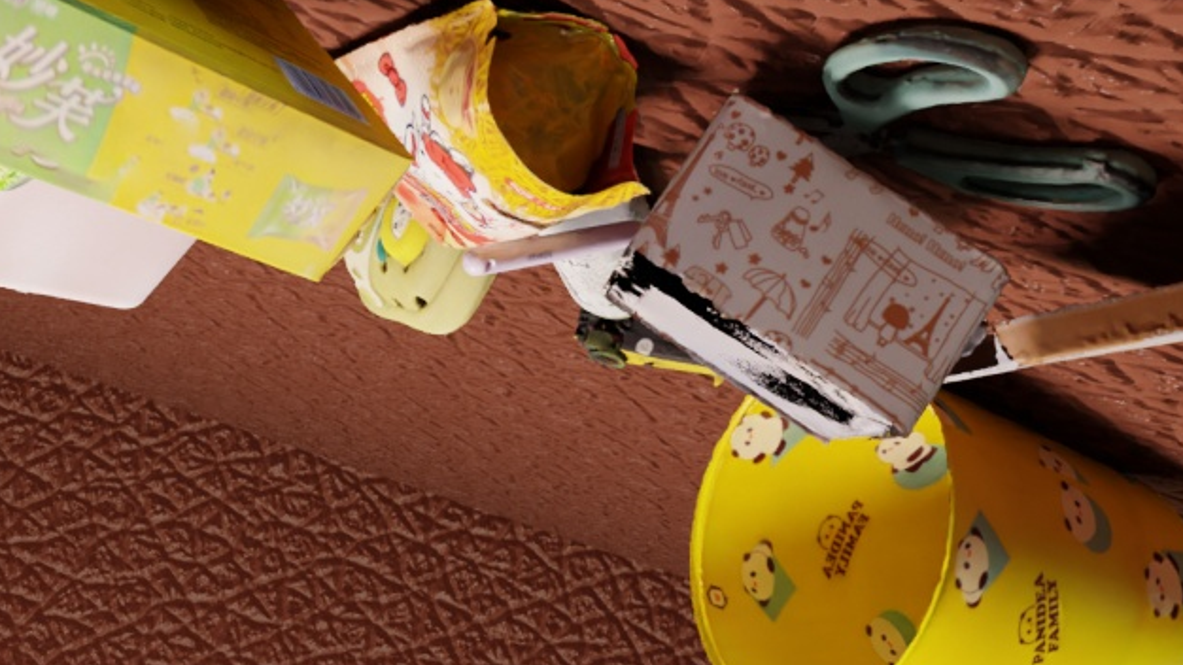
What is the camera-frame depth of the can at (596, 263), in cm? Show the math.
Edges: (626, 179), (597, 317)
Physical size across the view ≈ 7.4 cm
Size in the image = √((626 - 597)² + (317 - 179)²) = 141 px
Focal length ≈ 1730 px
Depth = focal length × physical size / size in the image = 1730 × 7.4 / 141 = 90.8 cm
